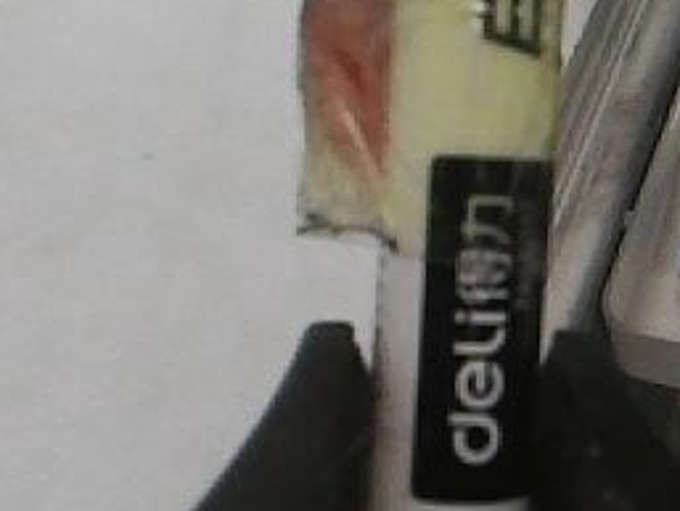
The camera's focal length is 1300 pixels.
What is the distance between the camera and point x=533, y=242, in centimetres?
10.0 centimetres
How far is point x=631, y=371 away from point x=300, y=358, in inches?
11.8 inches
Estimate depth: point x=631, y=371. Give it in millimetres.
392 millimetres
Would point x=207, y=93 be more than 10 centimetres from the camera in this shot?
yes
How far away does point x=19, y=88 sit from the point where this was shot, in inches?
7.6 inches
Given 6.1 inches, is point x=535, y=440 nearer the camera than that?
yes
